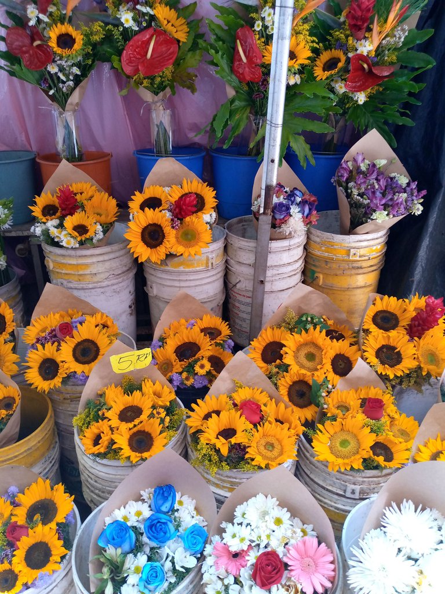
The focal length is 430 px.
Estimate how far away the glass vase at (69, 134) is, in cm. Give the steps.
Edges: (61, 110), (71, 162)
Real size ≈ 26.6 cm
Apparent size = √((71 − 61)² + (162 − 110)²) = 53 px
Distance from the camera = focal length × real size / apparent size = 430 × 26.6 / 53 = 215.8 cm
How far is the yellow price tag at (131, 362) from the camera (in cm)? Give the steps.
Edges: (111, 366), (152, 356)
Real size ≈ 11.6 cm
Apparent size = √((152 − 111)² + (366 − 356)²) = 42 px
Distance from the camera = focal length × real size / apparent size = 430 × 11.6 / 42 = 118.8 cm
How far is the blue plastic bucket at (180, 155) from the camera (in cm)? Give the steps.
Edges: (136, 167), (204, 158)
Real size ≈ 34.0 cm
Apparent size = √((204 − 136)² + (167 − 158)²) = 69 px
Distance from the camera = focal length × real size / apparent size = 430 × 34.0 / 69 = 211.9 cm
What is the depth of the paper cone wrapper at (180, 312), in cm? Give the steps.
Edges: (153, 340), (210, 311)
Real size ≈ 23.4 cm
Apparent size = √((210 − 153)² + (340 − 311)²) = 64 px
Distance from the camera = focal length × real size / apparent size = 430 × 23.4 / 64 = 157.2 cm
